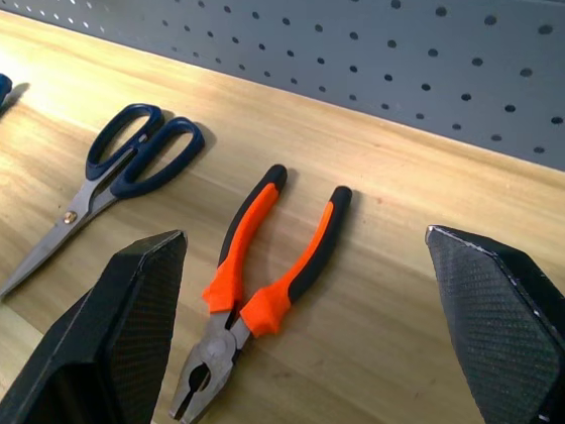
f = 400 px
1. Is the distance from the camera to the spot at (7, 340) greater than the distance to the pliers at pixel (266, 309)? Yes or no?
yes
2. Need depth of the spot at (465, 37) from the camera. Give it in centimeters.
22.0
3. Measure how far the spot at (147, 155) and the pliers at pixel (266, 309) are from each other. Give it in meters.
0.161
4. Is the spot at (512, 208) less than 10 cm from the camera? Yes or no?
no
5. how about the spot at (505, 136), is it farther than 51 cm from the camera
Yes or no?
no
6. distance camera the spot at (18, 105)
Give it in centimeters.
36.0
